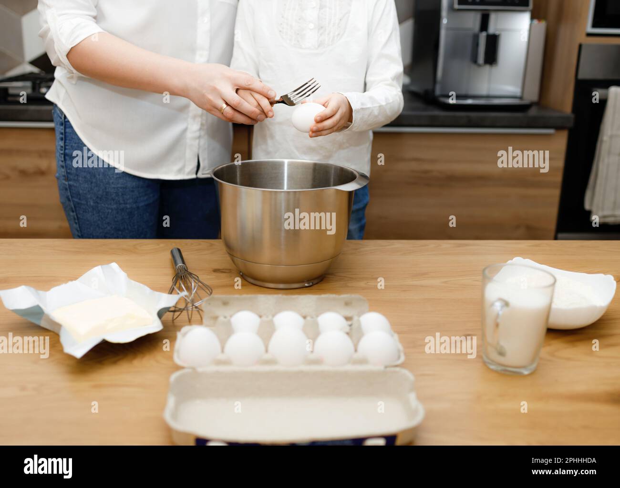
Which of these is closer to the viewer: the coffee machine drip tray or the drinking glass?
the drinking glass
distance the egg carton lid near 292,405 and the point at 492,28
60.1 in
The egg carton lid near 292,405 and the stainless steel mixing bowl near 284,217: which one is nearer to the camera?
the egg carton lid
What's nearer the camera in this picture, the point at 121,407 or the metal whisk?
the point at 121,407
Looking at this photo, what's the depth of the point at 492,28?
86.7 in
